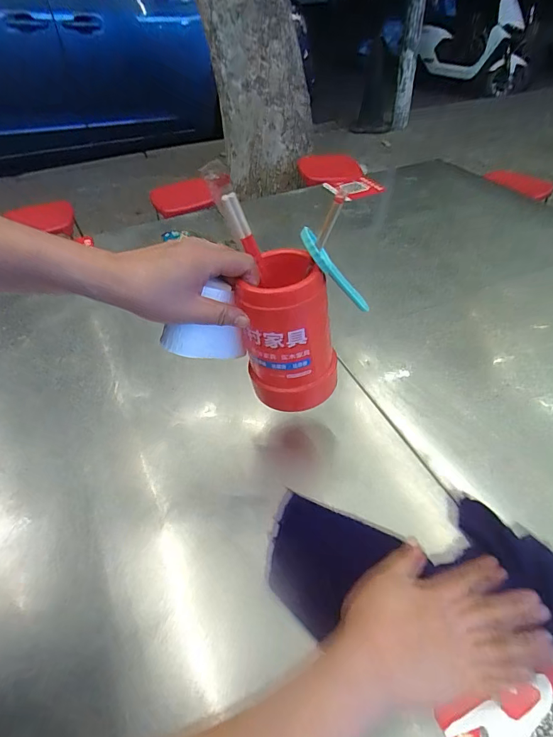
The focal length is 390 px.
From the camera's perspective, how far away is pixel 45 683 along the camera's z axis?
1.101 ft

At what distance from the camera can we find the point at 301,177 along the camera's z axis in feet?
6.744

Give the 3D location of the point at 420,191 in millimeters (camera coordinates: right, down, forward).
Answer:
(352, -433, 957)

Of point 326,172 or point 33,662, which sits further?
point 326,172

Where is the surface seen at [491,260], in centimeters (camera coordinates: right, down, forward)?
(39.1, -19.6, 71.1)

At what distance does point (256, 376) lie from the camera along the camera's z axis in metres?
0.399

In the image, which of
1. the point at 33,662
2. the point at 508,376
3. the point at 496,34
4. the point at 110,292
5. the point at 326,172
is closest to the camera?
the point at 110,292

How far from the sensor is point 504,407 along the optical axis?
0.488 metres

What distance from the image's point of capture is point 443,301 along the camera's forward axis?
638mm

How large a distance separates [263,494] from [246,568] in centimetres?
7.5

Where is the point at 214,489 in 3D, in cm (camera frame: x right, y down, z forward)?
(-7.0, 13.6, 44.0)

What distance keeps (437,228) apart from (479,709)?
754 mm

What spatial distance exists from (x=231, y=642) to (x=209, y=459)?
188 mm

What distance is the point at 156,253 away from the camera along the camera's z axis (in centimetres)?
31.8

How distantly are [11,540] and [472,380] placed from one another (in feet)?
1.910

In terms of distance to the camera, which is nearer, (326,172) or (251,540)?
(251,540)

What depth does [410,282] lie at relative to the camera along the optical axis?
0.678 m

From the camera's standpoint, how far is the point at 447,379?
532mm

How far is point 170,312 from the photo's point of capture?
0.323 meters

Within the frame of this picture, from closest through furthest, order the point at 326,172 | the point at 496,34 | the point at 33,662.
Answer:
the point at 33,662 → the point at 326,172 → the point at 496,34

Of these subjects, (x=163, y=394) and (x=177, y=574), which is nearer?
(x=177, y=574)

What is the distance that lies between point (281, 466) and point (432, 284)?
42.7 cm

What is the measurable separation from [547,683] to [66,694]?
1.274ft
